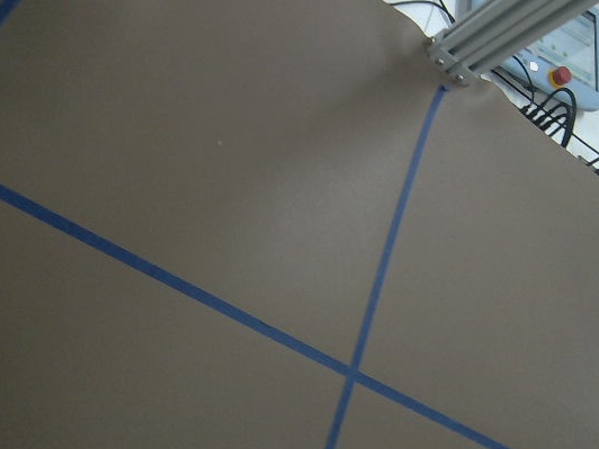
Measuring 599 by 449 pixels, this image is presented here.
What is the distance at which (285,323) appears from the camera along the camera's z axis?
1.531ft

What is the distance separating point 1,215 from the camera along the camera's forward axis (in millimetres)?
381

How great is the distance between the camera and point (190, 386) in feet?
1.37

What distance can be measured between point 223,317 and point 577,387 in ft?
1.45

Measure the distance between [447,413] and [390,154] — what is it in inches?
10.71

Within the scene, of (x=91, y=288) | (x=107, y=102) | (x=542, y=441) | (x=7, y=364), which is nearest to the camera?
(x=7, y=364)

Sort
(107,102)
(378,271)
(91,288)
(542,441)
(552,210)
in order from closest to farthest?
1. (91,288)
2. (107,102)
3. (378,271)
4. (542,441)
5. (552,210)

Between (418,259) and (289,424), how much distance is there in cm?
21.6

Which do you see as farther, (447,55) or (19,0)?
(447,55)

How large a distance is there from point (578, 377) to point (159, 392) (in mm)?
491

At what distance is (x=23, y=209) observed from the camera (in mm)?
388

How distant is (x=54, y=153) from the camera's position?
407 mm

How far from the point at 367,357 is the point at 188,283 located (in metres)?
0.19

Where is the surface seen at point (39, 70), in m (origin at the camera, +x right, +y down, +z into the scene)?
(-0.209, -0.124, 0.415)

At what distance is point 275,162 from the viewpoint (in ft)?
1.63

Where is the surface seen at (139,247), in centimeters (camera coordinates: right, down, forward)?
(-13.1, 1.8, 42.2)

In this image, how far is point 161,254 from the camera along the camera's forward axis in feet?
1.41

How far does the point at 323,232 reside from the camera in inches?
19.91

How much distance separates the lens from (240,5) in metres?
0.52

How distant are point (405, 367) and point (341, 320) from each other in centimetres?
8.4

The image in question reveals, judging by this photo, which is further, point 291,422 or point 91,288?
point 291,422

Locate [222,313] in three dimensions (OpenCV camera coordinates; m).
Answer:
(-0.066, 0.076, 0.442)
